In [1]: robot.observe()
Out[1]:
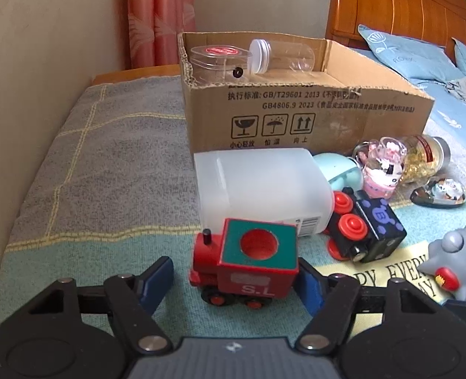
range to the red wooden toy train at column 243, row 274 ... 114 millimeters
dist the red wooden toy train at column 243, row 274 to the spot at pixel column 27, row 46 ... 296 millimeters
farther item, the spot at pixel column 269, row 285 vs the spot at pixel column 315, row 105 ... The spot at pixel column 315, row 105
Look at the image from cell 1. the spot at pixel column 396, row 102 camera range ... 217 millimeters
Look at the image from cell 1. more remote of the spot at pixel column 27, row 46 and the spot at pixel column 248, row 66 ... The spot at pixel column 248, row 66
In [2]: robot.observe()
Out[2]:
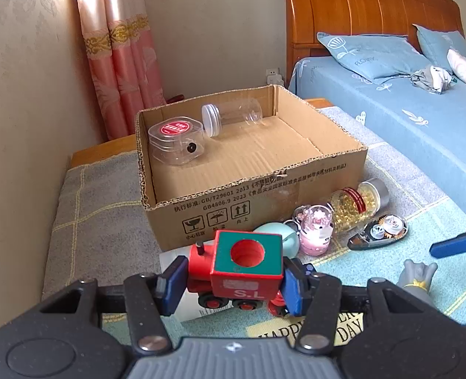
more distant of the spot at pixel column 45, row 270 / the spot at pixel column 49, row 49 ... The spot at pixel column 49, row 49
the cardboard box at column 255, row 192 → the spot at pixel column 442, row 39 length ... 2040 millimeters
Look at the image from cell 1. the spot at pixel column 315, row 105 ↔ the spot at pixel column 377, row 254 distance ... 120 millimeters
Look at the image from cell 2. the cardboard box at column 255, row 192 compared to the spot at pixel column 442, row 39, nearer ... The cardboard box at column 255, row 192
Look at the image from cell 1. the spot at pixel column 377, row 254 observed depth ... 164 millimeters
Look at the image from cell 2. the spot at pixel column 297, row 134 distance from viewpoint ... 446 millimeters
